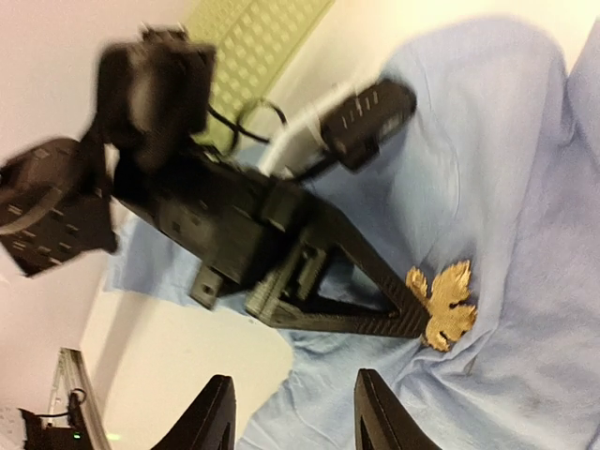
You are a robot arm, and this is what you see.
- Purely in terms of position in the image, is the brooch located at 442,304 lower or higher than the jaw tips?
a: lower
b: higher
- b: higher
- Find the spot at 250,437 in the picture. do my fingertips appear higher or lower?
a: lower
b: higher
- b: higher
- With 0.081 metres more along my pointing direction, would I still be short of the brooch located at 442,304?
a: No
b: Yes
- a: No
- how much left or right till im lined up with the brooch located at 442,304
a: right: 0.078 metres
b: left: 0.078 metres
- a: right: 0.078 metres
